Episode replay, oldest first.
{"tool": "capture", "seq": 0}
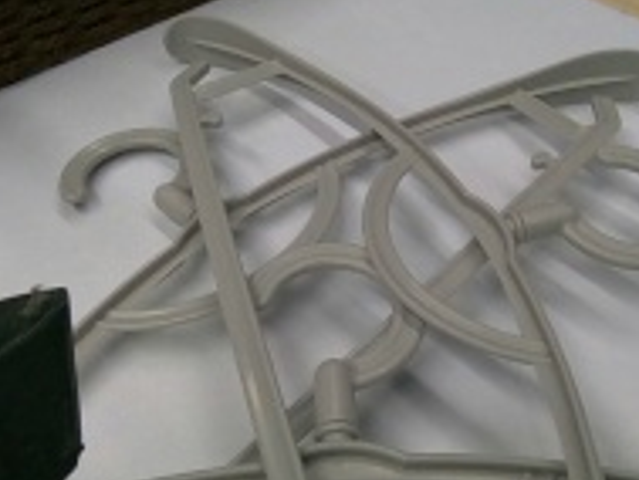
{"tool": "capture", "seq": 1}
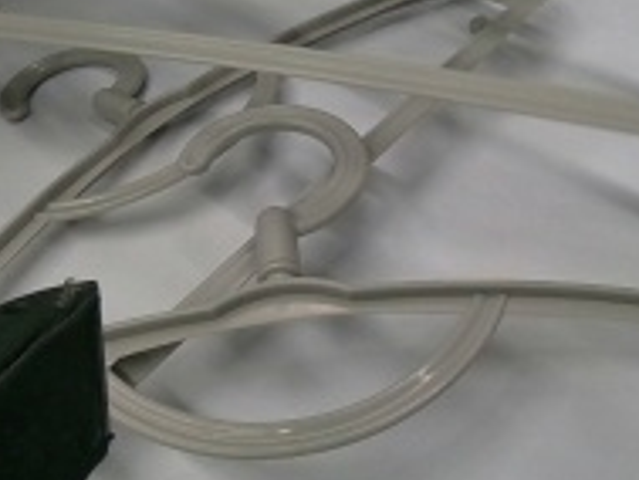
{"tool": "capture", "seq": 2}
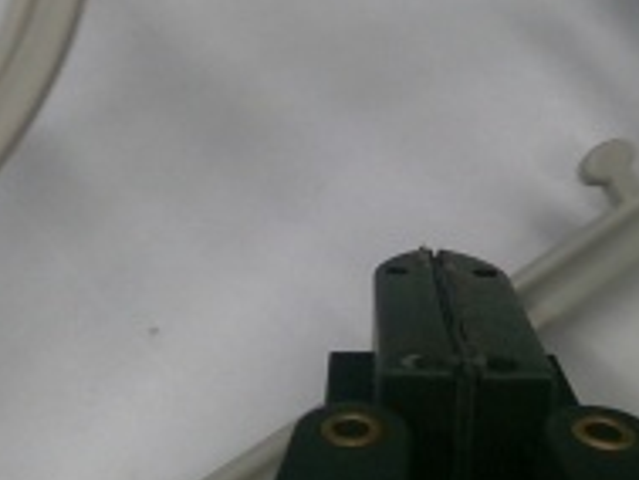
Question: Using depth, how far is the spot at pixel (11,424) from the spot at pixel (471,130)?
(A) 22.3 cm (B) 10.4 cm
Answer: B

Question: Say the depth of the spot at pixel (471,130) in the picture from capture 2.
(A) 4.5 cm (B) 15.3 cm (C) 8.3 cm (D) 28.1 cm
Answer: B

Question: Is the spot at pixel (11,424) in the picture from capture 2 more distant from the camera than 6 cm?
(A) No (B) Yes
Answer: B

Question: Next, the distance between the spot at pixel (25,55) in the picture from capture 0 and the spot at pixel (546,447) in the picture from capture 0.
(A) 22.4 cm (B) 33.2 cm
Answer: B

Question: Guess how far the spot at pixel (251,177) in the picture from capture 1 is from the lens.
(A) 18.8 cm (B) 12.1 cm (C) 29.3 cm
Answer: C

